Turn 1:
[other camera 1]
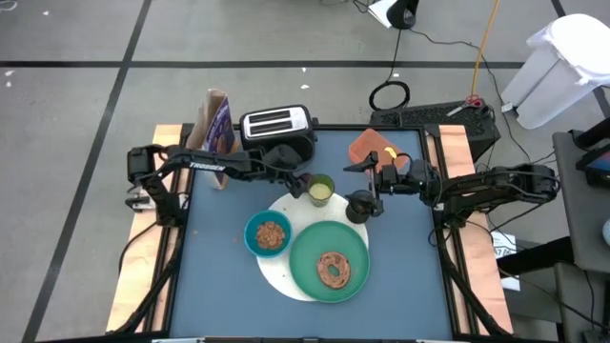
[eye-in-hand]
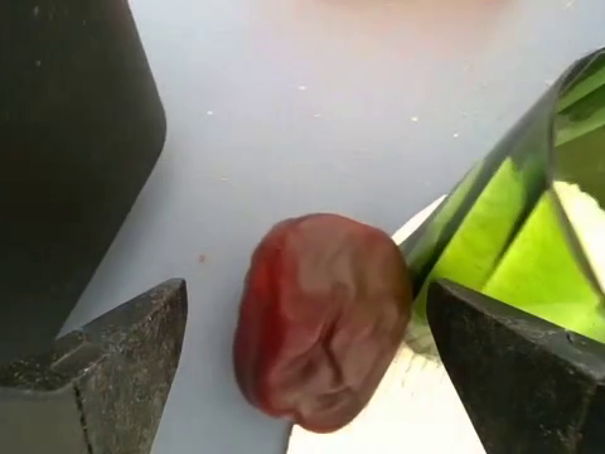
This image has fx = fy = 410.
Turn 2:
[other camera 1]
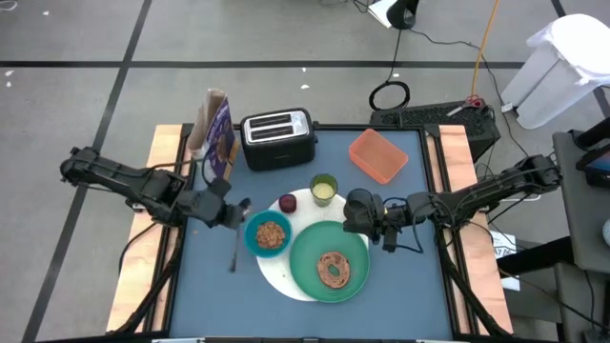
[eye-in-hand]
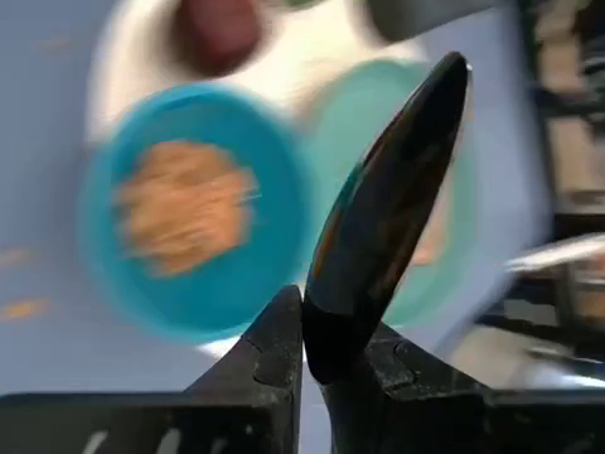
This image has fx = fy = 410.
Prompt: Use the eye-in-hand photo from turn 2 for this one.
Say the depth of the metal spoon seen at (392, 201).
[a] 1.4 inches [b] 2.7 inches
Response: b

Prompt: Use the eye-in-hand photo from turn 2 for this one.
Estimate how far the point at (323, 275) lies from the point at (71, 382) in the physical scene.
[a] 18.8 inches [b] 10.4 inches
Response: b

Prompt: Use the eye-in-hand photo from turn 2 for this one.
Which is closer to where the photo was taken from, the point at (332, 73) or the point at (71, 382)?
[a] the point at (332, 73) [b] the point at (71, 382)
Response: b

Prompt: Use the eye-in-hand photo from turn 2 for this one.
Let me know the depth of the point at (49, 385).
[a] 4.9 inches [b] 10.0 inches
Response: b

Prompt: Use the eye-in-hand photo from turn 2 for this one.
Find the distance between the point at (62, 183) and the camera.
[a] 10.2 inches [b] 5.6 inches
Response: a

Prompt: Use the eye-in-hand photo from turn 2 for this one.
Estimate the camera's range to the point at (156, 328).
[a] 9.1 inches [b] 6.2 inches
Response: a

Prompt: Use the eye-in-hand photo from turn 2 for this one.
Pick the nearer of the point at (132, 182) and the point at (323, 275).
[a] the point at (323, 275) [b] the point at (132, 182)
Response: a

